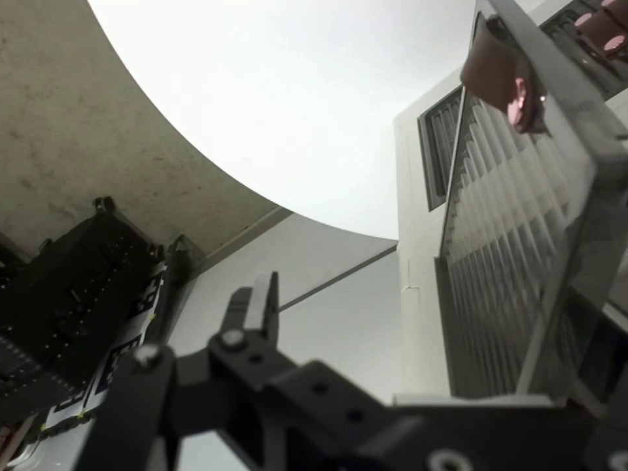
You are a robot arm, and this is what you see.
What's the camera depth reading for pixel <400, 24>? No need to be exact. Around 55 centimetres.
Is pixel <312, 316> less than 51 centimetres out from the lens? No.
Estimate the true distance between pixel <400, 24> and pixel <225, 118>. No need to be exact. Around 26 centimetres.
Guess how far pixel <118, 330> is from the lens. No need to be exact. Around 156 centimetres.
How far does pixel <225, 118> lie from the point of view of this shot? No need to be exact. Around 66 centimetres.
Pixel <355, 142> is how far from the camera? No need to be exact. Around 65 centimetres.
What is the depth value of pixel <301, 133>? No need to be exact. Around 66 centimetres.
